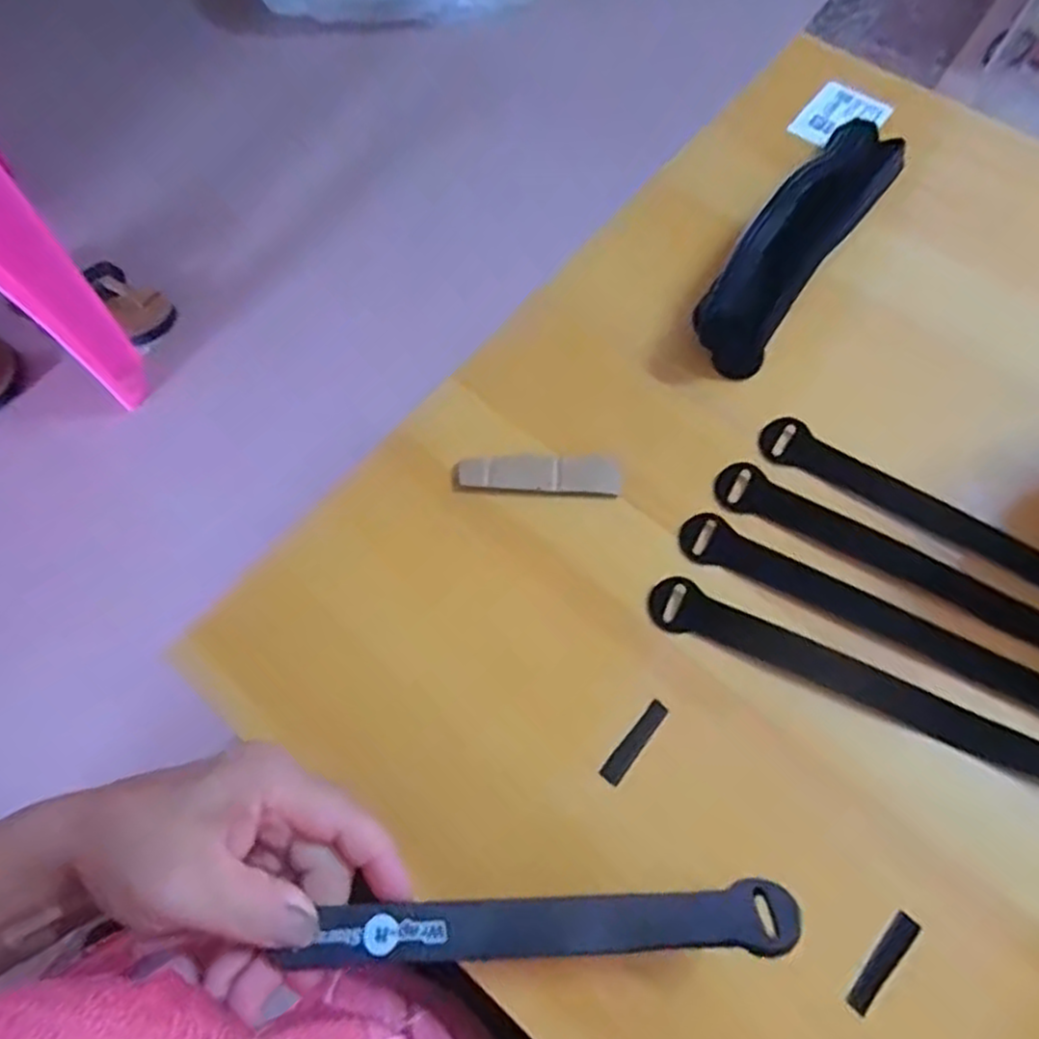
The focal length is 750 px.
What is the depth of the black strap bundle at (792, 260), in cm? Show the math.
Opposite edges: (876, 126), (709, 359)
True span ≈ 17.2 cm
Apparent span = √((876 - 709)² + (359 - 126)²) = 287 px
Depth = focal length × true span / apparent span = 750 × 17.2 / 287 = 44.9 cm
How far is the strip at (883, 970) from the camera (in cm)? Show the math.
Opposite edges: (911, 918), (850, 1009)
True span ≈ 4.6 cm
Apparent span = √((911 - 850)² + (1009 - 918)²) = 110 px
Depth = focal length × true span / apparent span = 750 × 4.6 / 110 = 31.4 cm
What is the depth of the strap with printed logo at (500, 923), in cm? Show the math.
Opposite edges: (265, 953), (801, 936)
True span ≈ 20.3 cm
Apparent span = √((801 - 265)² + (953 - 936)²) = 536 px
Depth = focal length × true span / apparent span = 750 × 20.3 / 536 = 28.4 cm
